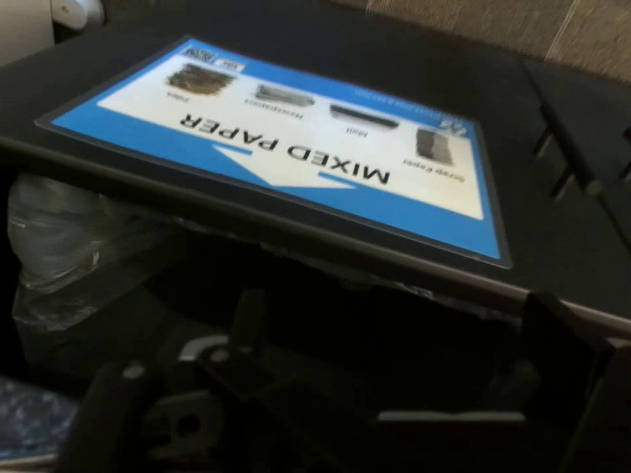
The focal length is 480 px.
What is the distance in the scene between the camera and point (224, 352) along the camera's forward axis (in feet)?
0.36

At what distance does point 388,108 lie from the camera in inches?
17.42

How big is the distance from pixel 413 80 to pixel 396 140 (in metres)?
0.17

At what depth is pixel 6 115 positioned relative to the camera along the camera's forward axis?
29.1 cm

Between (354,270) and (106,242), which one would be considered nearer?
(354,270)

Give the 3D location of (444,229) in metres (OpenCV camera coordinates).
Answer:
(0.080, -0.004, 0.300)

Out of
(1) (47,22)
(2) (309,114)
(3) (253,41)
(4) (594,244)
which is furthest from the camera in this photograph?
(1) (47,22)

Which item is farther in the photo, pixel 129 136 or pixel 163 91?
pixel 163 91

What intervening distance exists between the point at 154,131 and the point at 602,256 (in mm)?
304

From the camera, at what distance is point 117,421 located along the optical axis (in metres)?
0.09

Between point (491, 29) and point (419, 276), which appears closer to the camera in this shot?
point (419, 276)

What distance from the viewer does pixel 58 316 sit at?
380 millimetres

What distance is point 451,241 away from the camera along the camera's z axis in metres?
0.29

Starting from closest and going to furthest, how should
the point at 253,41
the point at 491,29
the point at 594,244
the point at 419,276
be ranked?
the point at 419,276 → the point at 594,244 → the point at 253,41 → the point at 491,29

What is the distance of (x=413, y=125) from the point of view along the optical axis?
420 millimetres

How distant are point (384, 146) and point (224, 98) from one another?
0.429ft

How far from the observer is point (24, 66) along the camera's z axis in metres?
0.35

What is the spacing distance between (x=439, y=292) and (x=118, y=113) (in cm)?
23.7

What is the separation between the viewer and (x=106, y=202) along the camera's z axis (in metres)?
0.33

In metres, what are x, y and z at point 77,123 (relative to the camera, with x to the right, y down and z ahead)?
(-0.150, -0.071, 0.301)

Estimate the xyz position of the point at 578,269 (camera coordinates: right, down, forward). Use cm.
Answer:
(16.2, 2.1, 30.1)

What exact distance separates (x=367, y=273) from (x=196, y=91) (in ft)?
0.68

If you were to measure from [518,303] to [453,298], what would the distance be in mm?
35
